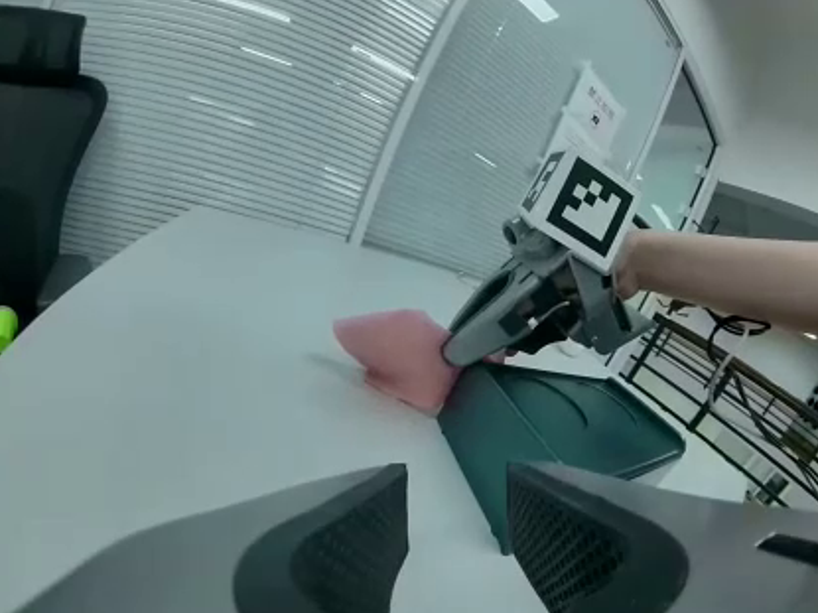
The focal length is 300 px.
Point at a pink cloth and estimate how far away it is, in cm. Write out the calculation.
Location: (401, 351)
Edges: (339, 321), (456, 379)
Size in the image = sqrt((456 - 339)^2 + (379 - 321)^2) = 131 px
Actual size: about 12.1 cm
Depth = focal length * actual size / size in the image = 300 * 12.1 / 131 = 27.7 cm
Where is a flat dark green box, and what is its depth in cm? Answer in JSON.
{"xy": [580, 418], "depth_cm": 25.3}
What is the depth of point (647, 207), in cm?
153.6
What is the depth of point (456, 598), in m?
0.14
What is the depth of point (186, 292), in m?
0.29
